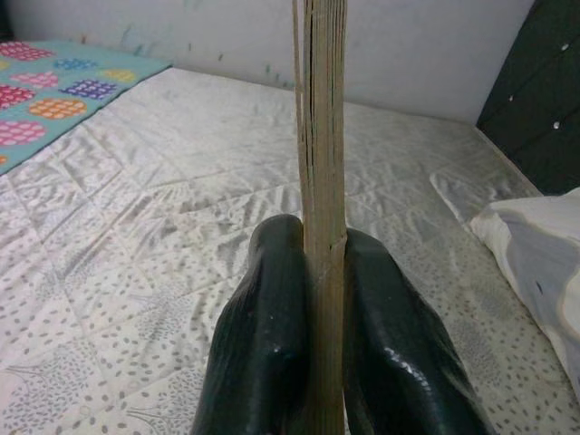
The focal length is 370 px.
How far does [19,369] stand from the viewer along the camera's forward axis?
15.72 inches

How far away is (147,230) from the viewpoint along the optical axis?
61.6 centimetres

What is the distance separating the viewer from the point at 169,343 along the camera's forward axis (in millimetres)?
453

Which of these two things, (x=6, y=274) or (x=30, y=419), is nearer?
(x=30, y=419)

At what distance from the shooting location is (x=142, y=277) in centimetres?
53.0

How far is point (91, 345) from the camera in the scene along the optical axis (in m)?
0.433

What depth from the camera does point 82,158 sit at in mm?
772

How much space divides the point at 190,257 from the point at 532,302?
0.551m

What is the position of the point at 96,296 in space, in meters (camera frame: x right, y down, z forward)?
(-0.265, 0.109, 0.491)

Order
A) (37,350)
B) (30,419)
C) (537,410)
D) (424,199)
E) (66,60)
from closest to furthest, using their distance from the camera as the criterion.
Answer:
(30,419) → (37,350) → (537,410) → (424,199) → (66,60)

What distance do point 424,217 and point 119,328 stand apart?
0.637 m

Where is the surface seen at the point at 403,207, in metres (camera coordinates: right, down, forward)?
(0.246, -0.019, 0.840)

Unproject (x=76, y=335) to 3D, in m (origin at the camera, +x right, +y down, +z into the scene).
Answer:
(-0.262, 0.144, 0.440)

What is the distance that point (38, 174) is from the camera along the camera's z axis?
70.2 cm

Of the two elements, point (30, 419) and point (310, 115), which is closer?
point (310, 115)

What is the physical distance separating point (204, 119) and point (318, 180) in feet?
3.359

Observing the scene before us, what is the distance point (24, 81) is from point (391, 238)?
3.549 ft

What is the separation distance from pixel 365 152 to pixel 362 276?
3.307ft

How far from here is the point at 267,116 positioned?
113.9 cm

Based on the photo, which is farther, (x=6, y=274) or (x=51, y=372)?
(x=6, y=274)

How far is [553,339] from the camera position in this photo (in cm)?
54.2

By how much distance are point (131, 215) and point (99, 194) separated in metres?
0.092

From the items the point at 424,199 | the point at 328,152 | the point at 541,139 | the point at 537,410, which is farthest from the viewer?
the point at 541,139
